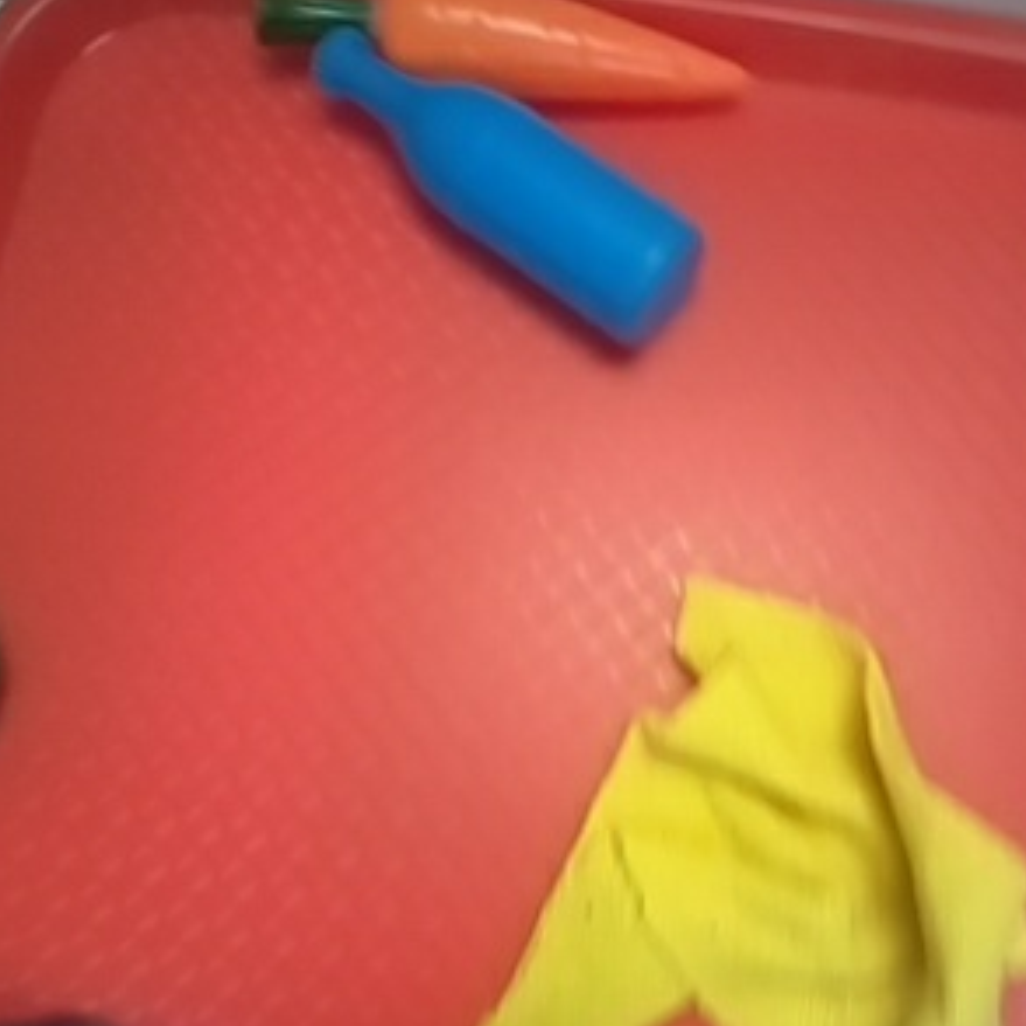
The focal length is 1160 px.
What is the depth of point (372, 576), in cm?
28.3
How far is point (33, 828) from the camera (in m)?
0.277
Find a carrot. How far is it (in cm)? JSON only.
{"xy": [520, 40], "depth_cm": 28.2}
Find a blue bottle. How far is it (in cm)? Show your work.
Position in the image: (495, 169)
Edges: (463, 226), (538, 121)
Apparent size = sqrt((538 - 463)^2 + (226 - 121)^2) = 129 px
Actual size ≈ 3.0 cm
Distance from the camera = focal length * actual size / apparent size = 1160 * 3.0 / 129 = 27.0 cm
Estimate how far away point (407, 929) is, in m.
0.272
